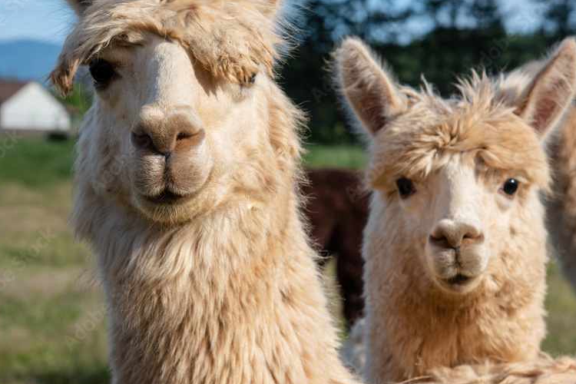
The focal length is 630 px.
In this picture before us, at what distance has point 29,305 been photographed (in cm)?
890

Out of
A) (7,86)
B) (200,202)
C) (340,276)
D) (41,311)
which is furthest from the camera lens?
(7,86)

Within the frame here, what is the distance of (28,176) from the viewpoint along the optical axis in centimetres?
2011

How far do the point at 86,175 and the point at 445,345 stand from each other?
169 centimetres

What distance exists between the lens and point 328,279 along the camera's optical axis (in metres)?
2.45

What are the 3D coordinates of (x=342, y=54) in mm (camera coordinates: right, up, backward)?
(281, 705, -3178)

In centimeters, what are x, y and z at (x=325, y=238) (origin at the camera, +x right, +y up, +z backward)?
(40, -50, -671)

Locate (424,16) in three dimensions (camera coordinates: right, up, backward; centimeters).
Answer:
(868, 1117, -3940)

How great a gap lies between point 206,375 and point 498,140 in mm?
1738

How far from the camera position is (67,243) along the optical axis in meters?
13.3

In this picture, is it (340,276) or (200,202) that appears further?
(340,276)

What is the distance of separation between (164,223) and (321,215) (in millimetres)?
4876

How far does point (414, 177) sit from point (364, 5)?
39.2 metres

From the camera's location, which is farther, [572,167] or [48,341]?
[48,341]

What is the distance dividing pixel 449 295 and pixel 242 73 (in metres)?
1.44

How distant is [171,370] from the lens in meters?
1.82

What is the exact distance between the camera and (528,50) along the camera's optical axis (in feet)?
114

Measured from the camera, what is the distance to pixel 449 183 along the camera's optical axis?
2710 millimetres

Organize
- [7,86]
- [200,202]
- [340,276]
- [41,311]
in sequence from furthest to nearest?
[7,86]
[41,311]
[340,276]
[200,202]

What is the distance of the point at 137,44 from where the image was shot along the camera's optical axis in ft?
6.12

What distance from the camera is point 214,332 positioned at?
5.97 feet

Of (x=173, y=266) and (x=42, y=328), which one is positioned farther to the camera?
(x=42, y=328)

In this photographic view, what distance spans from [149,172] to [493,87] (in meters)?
2.13
